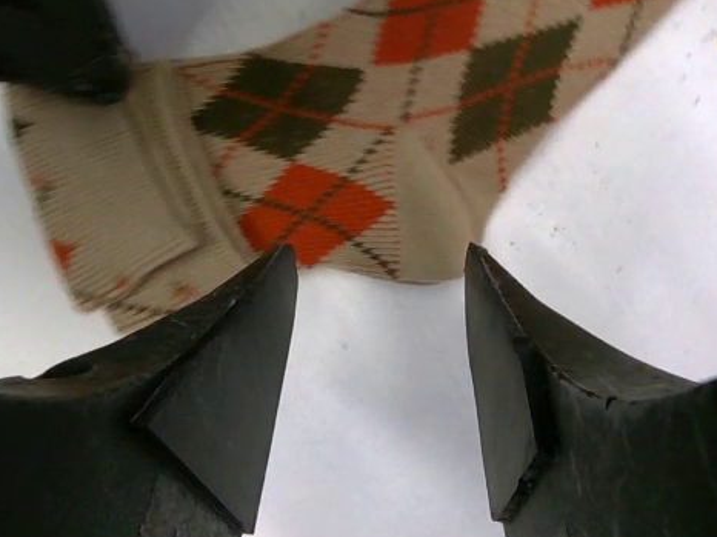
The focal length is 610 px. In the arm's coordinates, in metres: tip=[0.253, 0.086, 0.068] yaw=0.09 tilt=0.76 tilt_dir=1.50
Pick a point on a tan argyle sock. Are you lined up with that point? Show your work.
Tan argyle sock: pixel (365, 140)
Going straight down, the gripper lands at: (362, 223)
Gap right in the picture ≈ 0.002 m
Gap up in the picture ≈ 0.028 m
Picture right, in the arm's axes = (cos(yaw), sin(yaw)) = (cos(0.09), sin(0.09)) = (0.996, 0.090)
Picture up, in the arm's axes = (-sin(yaw), cos(yaw)) = (-0.090, 0.996)
Move = gap right * picture right + gap up * picture up = 0.002 * (0.996, 0.090) + 0.028 * (-0.090, 0.996) = (-0.001, 0.028) m
Target = tip + move = (0.253, 0.086) + (-0.001, 0.028) = (0.252, 0.114) m
Length of the move = sqrt((-0.001)^2 + 0.028^2) = 0.028 m
Lined up (within 0.02 m)? 0.028 >= 0.02, so no
